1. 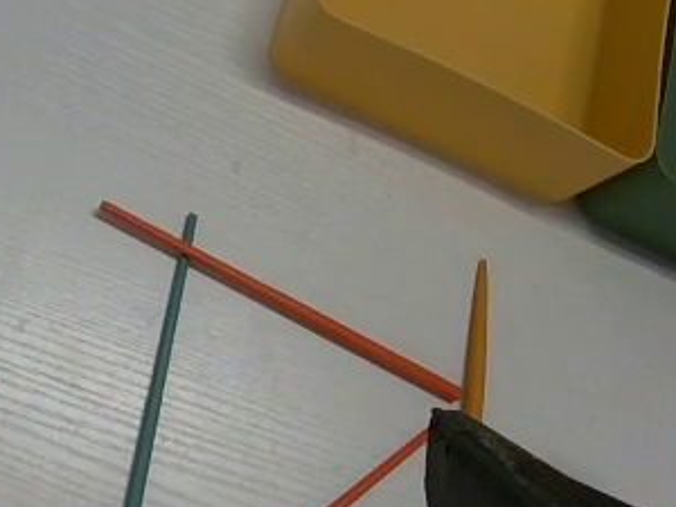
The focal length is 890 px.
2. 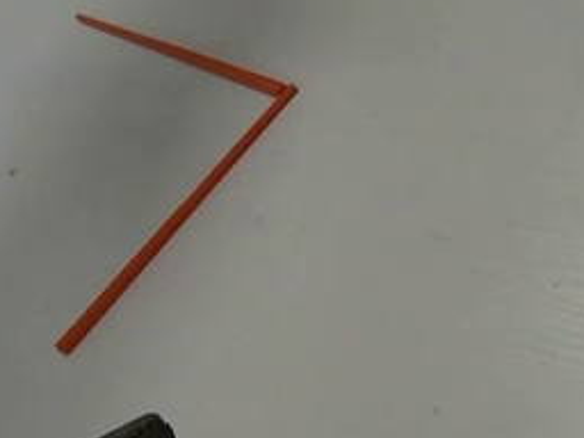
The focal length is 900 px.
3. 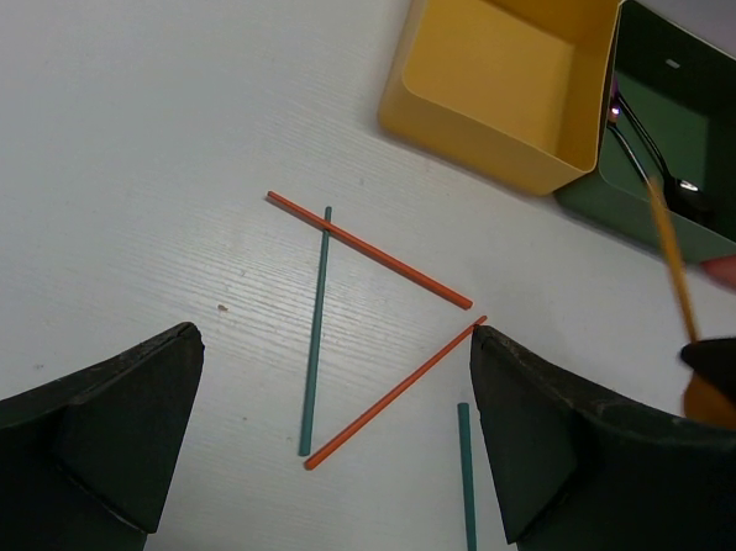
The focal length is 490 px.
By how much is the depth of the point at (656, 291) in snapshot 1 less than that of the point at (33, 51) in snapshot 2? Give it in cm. 12.9cm
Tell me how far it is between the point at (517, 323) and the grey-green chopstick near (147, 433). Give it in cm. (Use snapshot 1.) 19.7cm
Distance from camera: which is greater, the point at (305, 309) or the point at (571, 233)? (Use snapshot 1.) the point at (571, 233)
